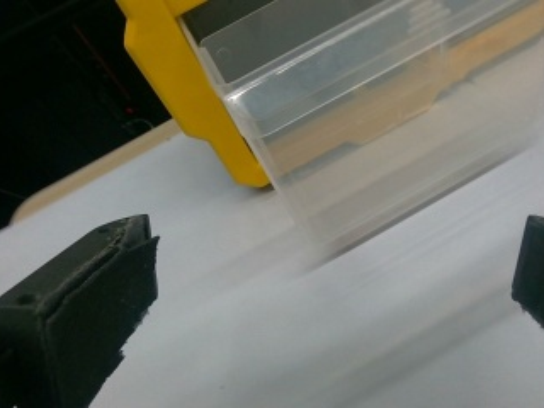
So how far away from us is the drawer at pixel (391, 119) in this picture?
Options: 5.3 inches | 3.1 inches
5.3 inches
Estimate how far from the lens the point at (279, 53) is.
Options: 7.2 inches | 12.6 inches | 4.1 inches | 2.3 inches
7.2 inches
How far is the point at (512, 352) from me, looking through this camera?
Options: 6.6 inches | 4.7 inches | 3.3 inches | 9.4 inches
4.7 inches
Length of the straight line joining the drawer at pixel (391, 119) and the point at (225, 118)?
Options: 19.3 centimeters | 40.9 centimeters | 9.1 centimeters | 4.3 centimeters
9.1 centimeters
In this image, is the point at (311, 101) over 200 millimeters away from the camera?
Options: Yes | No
No
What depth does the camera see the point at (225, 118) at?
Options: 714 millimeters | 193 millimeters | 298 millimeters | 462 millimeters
193 millimeters
